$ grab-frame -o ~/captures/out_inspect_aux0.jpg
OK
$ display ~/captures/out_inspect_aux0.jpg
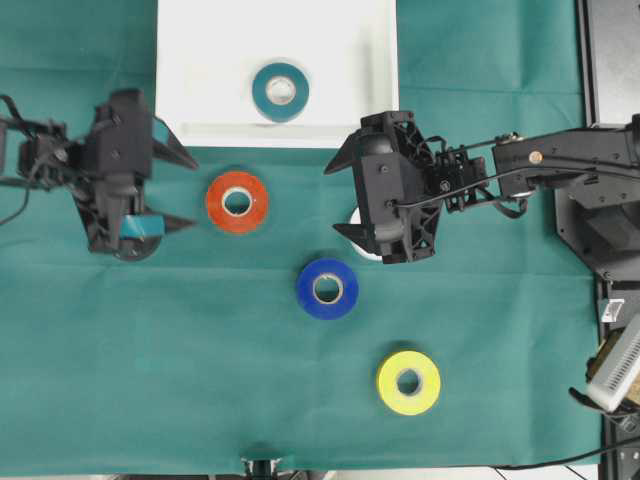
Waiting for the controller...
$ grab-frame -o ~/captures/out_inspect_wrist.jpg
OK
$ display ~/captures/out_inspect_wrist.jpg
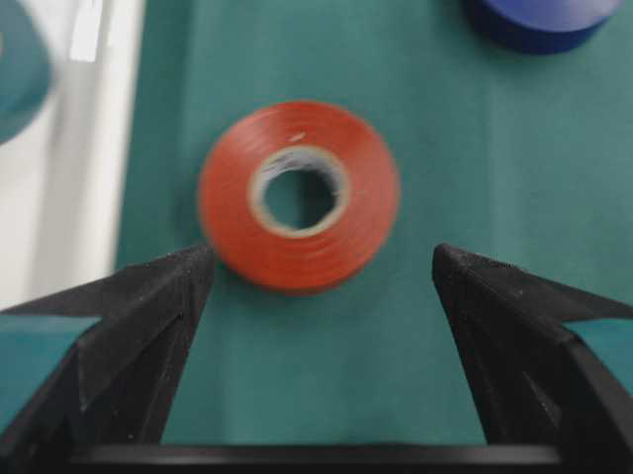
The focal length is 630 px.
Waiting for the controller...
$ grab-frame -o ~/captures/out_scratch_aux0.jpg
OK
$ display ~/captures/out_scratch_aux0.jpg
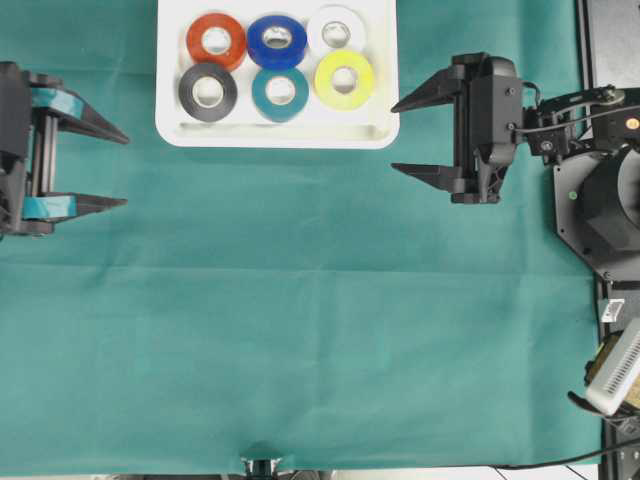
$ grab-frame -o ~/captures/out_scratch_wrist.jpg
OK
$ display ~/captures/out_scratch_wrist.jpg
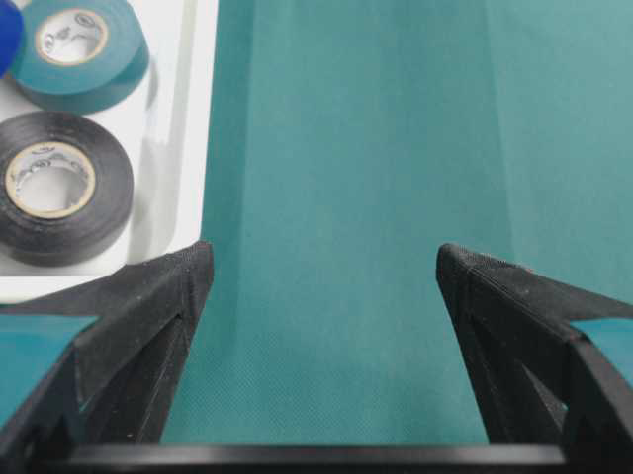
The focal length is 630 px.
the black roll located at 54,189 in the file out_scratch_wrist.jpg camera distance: 30.9 cm
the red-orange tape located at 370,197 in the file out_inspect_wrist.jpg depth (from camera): 23.8 cm
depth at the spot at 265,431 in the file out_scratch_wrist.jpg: 26.3 cm
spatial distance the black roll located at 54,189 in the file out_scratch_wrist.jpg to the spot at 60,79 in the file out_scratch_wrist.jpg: 5.5 cm
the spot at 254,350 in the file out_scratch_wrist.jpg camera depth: 27.7 cm
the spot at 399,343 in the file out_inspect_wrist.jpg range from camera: 24.2 cm
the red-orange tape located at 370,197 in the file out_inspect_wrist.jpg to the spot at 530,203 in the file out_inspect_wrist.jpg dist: 7.2 cm
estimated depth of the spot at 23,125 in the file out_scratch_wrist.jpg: 28.4 cm
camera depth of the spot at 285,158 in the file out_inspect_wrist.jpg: 24.7 cm
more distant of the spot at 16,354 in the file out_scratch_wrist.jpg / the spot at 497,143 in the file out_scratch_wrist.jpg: the spot at 497,143 in the file out_scratch_wrist.jpg
